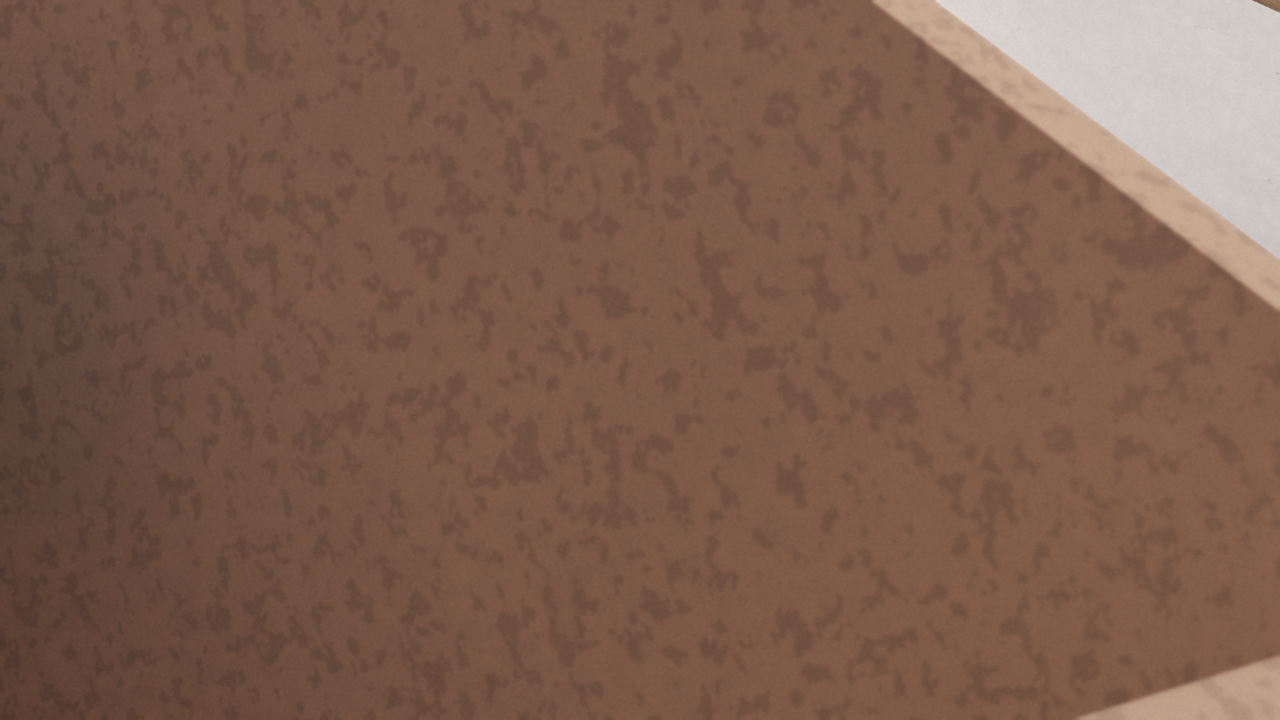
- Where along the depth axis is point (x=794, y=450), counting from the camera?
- 410 mm
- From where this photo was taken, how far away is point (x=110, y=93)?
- 479 mm
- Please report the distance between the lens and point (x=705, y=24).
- 411 mm
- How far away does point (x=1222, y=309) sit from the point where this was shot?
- 371 mm
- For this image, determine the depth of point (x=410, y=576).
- 453 mm
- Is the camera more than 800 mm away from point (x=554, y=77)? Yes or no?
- No
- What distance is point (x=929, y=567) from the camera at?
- 400 mm
